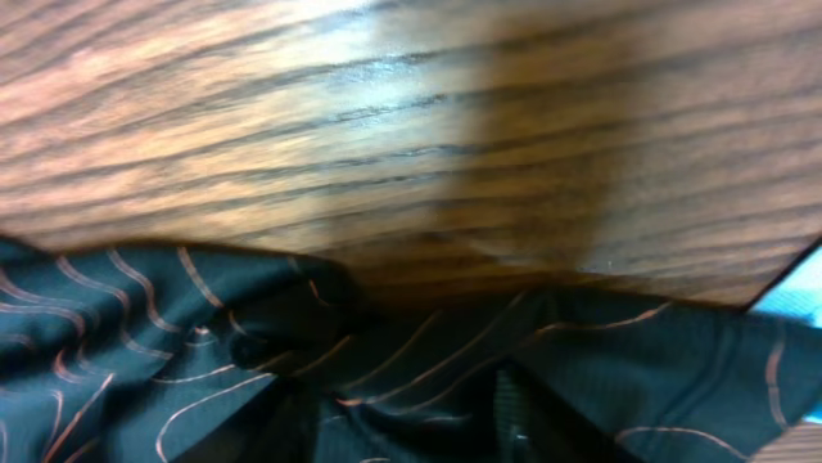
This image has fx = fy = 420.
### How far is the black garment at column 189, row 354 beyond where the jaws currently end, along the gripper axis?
about 1.2 centimetres

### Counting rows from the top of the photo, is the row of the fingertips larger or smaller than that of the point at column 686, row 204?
larger

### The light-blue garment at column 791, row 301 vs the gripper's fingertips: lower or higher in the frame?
higher

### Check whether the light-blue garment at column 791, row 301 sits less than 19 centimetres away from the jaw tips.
yes

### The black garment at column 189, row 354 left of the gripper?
yes

